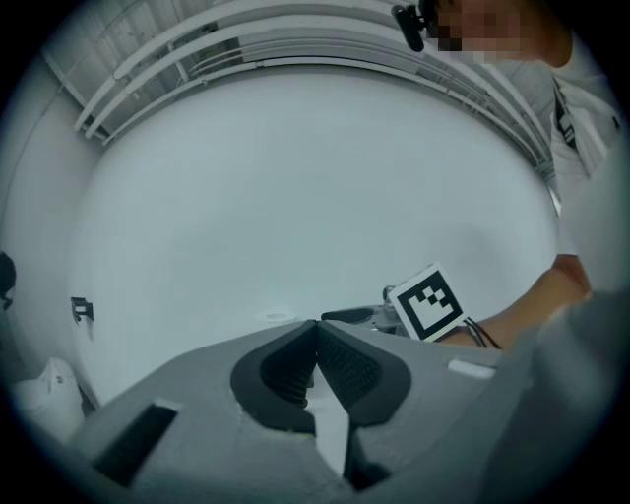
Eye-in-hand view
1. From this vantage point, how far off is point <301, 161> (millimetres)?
428 millimetres
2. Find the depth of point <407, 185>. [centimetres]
42.5 centimetres
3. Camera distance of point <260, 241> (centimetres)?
37.5 centimetres
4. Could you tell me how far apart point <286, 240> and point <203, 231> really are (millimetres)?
261 millimetres
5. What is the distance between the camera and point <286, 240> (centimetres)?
37.7 centimetres
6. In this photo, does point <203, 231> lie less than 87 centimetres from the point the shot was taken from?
yes
